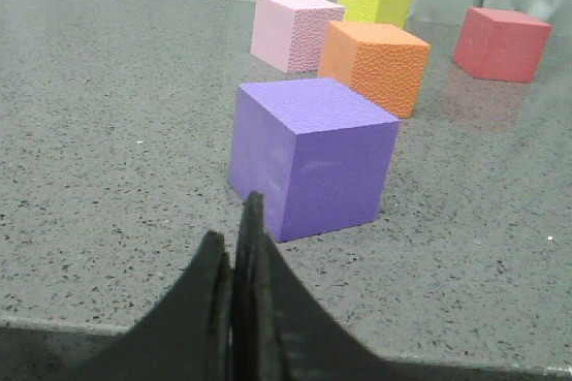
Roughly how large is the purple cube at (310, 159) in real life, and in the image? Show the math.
True span ≈ 8.2 cm
Edges: (231, 152), (387, 167)
Span in the image = √((387 - 231)² + (167 - 152)²) = 157 px
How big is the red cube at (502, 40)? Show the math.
True span ≈ 7.3 cm
Edges: (491, 78), (511, 11)
Span in the image = √((511 - 491)² + (78 - 11)²) = 70 px
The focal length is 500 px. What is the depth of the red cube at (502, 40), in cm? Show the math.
Distance from the camera = focal length × true span / span in the image = 500 × 7.3 / 70 = 52.1 cm
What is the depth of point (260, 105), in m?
0.242
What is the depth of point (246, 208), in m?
0.122
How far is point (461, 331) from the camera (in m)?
0.205
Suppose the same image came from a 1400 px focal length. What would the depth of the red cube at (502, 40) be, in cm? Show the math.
Distance from the camera = focal length × true span / span in the image = 1400 × 7.3 / 70 = 146.0 cm
